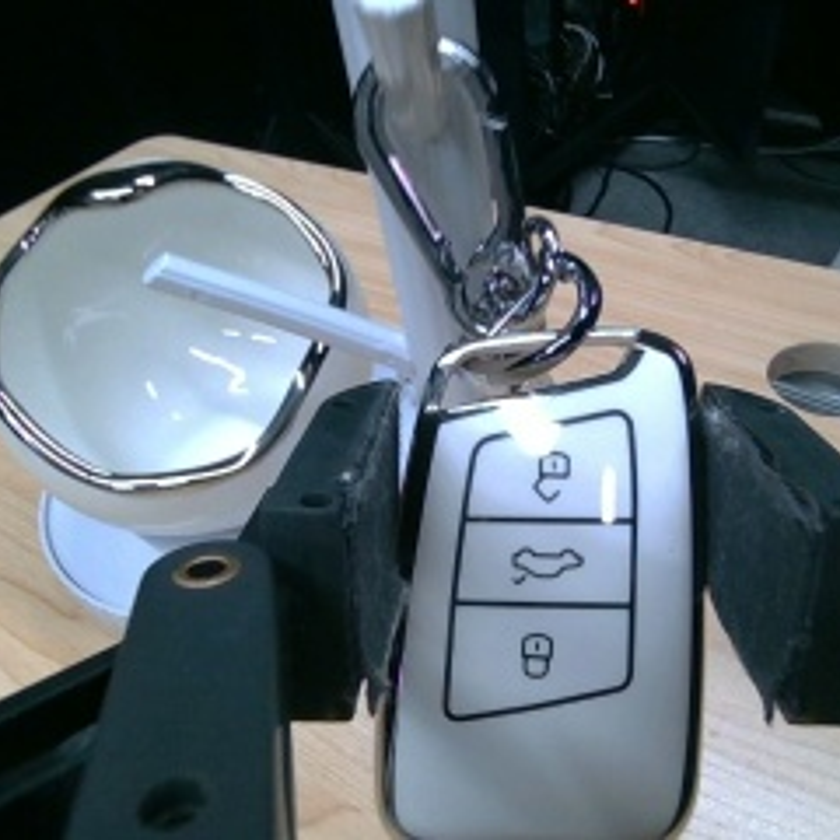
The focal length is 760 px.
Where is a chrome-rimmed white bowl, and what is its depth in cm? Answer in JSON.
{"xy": [155, 393], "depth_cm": 30.6}
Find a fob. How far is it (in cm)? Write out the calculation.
Location: (544, 705)
Edge pixels: (411, 581), (698, 587)
Size in the image = sqrt((698 - 411)**2 + (587 - 581)**2) = 287 px
Physical size ~ 3.4 cm
Distance = focal length * physical size / size in the image = 760 * 3.4 / 287 = 9.0 cm
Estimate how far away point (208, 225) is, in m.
0.275
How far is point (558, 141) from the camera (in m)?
1.742
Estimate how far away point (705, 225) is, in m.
1.672
